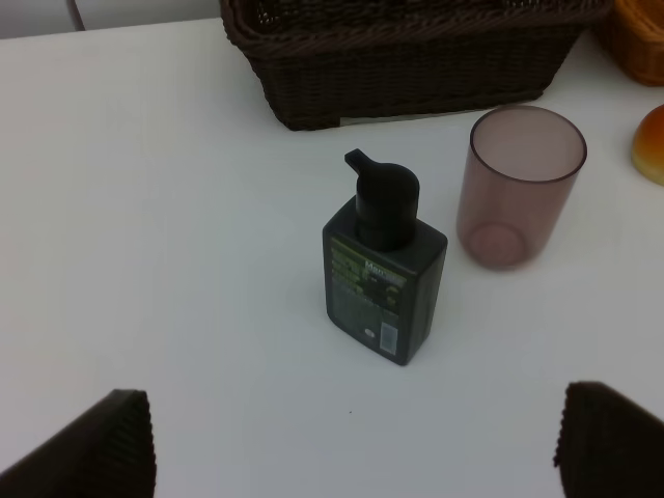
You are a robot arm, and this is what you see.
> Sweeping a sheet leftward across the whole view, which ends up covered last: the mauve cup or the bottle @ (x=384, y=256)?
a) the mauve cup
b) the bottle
b
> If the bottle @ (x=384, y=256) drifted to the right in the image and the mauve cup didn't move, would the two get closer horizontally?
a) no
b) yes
b
